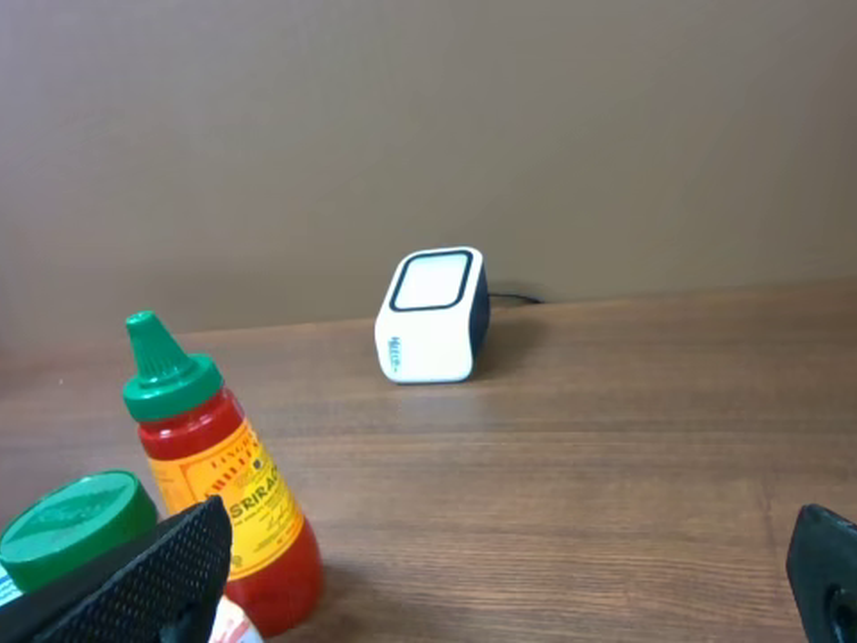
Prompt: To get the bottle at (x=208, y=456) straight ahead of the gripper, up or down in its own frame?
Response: Down

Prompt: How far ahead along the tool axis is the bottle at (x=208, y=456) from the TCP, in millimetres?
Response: 141 mm

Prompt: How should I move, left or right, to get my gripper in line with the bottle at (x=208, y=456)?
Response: Left

